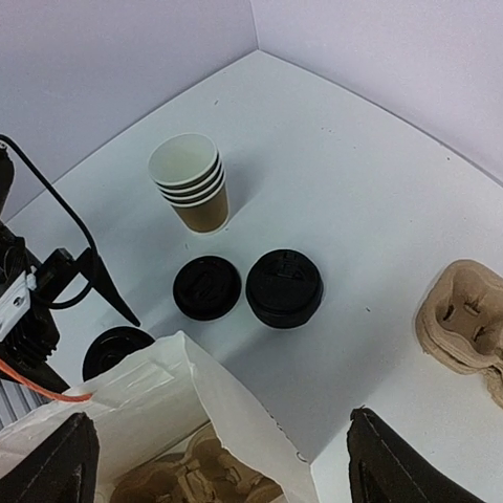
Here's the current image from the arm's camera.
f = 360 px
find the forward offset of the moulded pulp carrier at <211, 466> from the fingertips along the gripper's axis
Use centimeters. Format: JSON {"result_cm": 14}
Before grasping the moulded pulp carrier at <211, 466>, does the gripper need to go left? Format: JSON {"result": true}
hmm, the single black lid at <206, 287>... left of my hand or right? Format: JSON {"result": "left"}
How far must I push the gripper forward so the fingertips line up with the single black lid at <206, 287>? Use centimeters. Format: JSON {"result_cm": 33}
